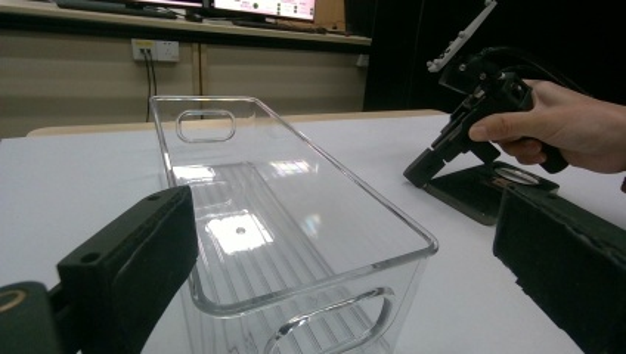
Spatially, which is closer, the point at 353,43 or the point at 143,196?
the point at 143,196

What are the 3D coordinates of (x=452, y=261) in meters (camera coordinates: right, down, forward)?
(0.106, 0.065, 0.243)

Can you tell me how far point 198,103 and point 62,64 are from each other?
1.215 m

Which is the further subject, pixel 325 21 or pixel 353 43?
pixel 325 21

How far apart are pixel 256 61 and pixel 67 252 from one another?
1505 millimetres

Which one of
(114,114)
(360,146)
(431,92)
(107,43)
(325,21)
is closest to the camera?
(360,146)

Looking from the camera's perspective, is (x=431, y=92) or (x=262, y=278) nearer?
(x=262, y=278)

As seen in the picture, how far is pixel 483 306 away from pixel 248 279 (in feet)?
0.501

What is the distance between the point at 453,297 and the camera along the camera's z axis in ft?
0.690

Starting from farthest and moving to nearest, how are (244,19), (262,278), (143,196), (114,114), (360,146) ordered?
(244,19) → (114,114) → (360,146) → (143,196) → (262,278)

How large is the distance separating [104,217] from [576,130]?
0.382 m

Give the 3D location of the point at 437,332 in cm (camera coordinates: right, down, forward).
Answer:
(7.2, 9.0, 18.4)

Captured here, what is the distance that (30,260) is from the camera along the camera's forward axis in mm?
200

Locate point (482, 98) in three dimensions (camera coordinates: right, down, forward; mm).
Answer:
(158, -74, 300)

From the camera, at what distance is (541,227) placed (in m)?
0.074

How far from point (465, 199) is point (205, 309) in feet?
0.945

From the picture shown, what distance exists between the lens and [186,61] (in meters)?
1.388

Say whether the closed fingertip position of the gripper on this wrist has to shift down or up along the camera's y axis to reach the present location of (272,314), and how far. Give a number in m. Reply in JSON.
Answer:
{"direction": "down", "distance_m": 0.037}

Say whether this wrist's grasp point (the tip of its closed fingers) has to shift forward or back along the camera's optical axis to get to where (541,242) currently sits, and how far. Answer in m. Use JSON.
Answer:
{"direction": "back", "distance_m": 0.039}

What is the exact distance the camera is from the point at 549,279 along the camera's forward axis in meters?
0.073

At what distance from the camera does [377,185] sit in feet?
1.137

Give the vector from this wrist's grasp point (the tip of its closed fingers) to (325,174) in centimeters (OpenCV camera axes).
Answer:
(-0.2, -0.9, 9.8)

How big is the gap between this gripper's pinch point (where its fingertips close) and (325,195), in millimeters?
102

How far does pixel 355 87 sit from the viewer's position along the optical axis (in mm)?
1998

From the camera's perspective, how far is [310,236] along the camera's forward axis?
0.245m

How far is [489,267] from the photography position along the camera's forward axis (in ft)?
0.792

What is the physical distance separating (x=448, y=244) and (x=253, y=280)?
0.525ft
